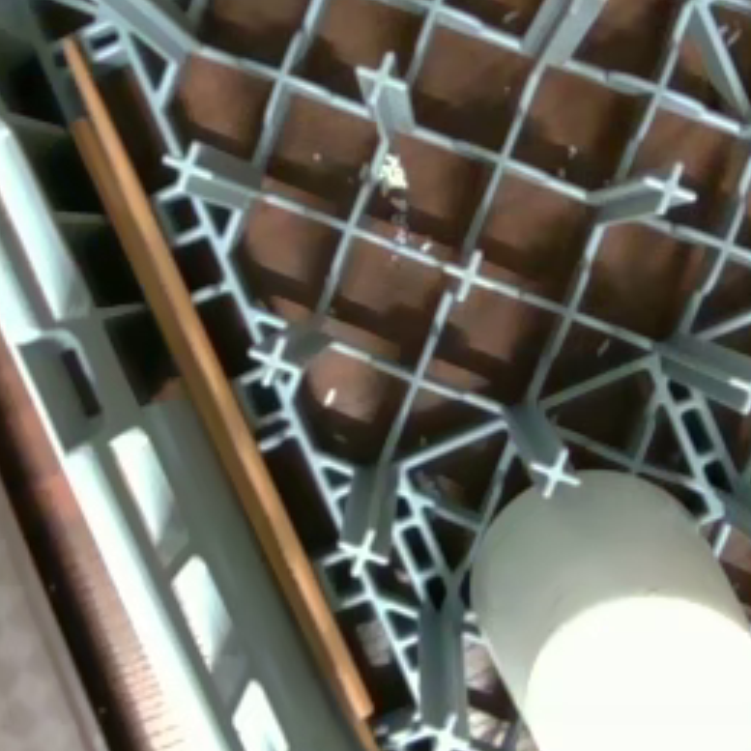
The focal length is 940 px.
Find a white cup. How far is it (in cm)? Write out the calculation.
Position in the image: (630, 665)
Edges: (514, 700), (732, 591)
Size in the image = sqrt((732 - 514)^2 + (700 - 591)^2) = 244 px
Physical size ≈ 6.0 cm
Distance = focal length * physical size / size in the image = 940 * 6.0 / 244 = 23.1 cm
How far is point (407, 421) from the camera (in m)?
0.322
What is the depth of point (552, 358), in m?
0.313
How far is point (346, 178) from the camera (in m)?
0.325
